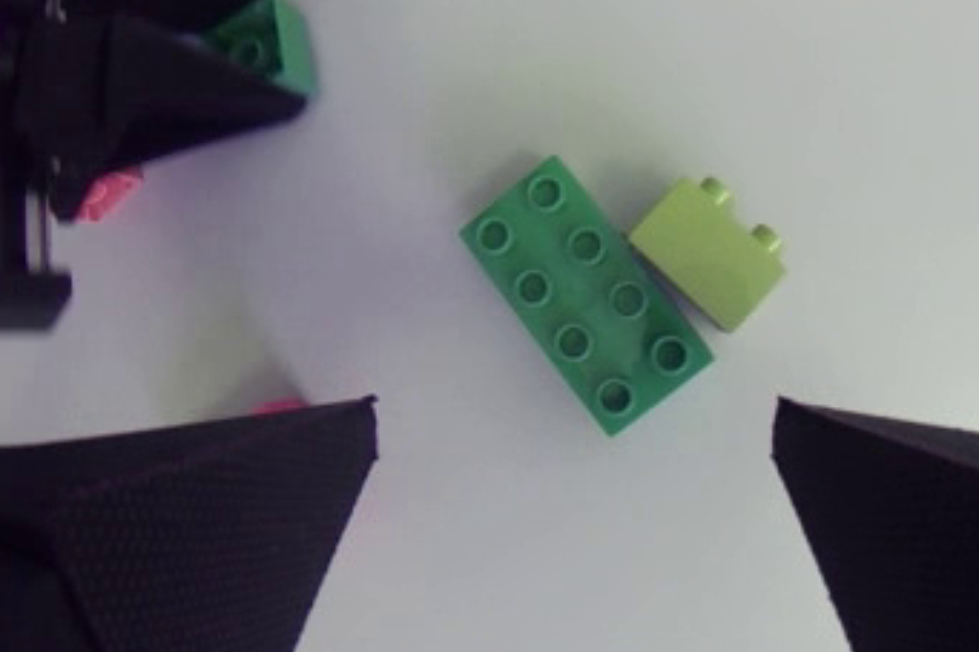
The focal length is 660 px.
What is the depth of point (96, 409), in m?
0.200
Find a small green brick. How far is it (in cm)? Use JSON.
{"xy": [265, 38], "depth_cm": 17.7}
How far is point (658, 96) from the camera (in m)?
0.175
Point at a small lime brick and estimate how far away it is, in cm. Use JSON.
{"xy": [713, 245], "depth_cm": 13.8}
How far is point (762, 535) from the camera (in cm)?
15.9
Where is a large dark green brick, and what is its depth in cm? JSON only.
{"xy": [584, 300], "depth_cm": 15.3}
